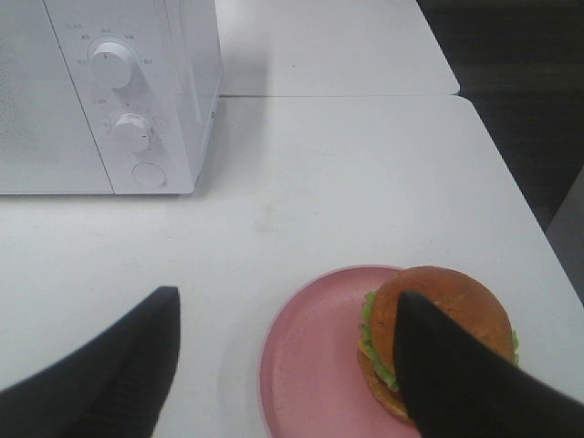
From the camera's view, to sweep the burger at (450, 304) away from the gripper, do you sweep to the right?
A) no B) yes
B

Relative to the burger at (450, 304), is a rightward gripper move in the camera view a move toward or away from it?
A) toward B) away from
A

